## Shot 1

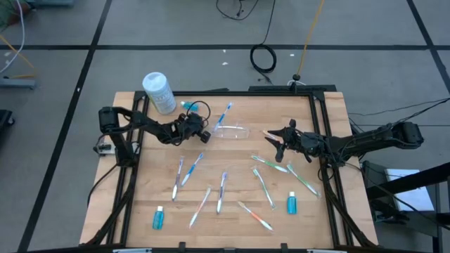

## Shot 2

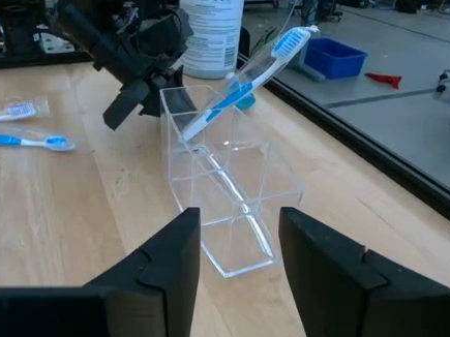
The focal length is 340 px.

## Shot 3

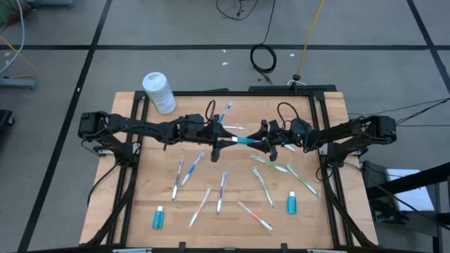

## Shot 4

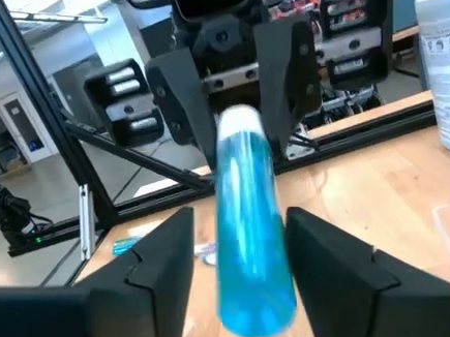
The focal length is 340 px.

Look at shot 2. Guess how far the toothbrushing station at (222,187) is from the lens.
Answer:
34.3 cm.
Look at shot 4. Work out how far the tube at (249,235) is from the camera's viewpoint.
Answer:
9.8 cm.
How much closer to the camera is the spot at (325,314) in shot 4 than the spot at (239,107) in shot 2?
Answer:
41.1 cm.
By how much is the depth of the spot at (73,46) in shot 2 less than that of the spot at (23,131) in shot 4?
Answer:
430.9 cm.
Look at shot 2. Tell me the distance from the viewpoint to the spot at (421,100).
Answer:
283.9 cm.
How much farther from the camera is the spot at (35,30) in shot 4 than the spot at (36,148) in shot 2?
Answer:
433.2 cm.
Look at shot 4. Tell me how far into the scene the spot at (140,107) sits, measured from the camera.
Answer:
21.5 cm.
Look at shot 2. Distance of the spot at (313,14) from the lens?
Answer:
289.3 cm.
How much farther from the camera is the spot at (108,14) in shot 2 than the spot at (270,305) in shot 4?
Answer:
24.4 cm.
